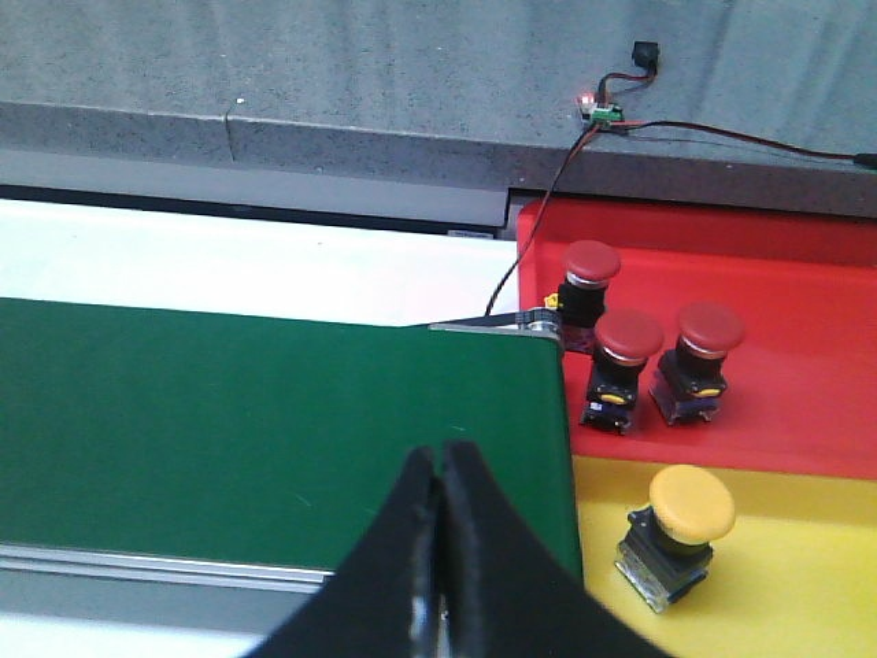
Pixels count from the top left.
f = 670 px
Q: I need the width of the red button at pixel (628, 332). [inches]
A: 1.5 inches.
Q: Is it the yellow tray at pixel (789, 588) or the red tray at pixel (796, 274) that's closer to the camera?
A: The yellow tray.
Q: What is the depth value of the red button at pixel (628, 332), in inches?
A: 15.1 inches.
